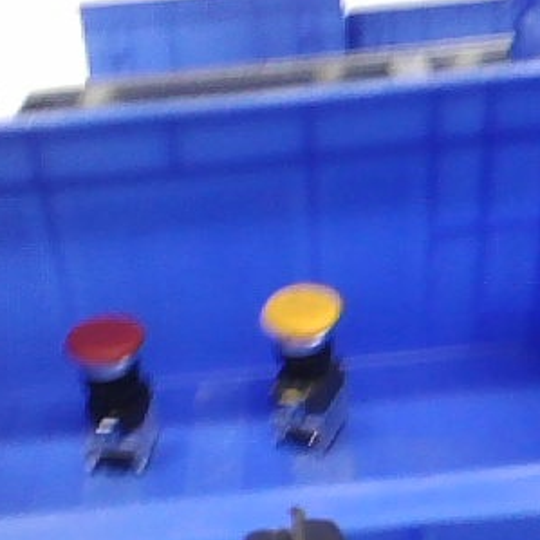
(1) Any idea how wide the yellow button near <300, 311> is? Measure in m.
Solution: 0.039m.
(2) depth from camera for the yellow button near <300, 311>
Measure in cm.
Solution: 42.8cm.
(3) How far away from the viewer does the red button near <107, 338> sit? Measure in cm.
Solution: 42.9cm.
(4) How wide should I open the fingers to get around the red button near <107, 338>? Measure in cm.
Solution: 3.7cm.
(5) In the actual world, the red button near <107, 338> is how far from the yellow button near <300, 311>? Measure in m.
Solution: 0.094m.
